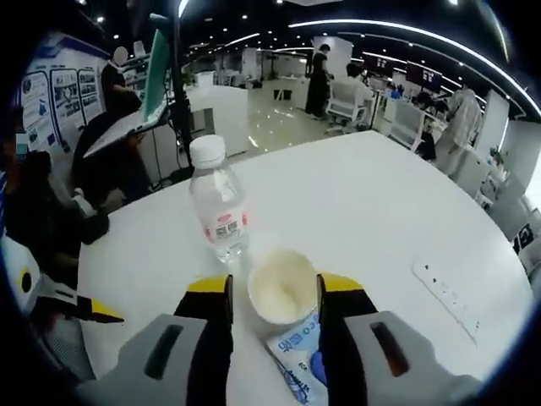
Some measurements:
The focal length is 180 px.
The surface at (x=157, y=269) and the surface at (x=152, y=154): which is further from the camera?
the surface at (x=152, y=154)
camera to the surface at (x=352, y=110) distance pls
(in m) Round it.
roughly 2.2 m
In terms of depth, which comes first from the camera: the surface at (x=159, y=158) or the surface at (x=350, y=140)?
the surface at (x=350, y=140)
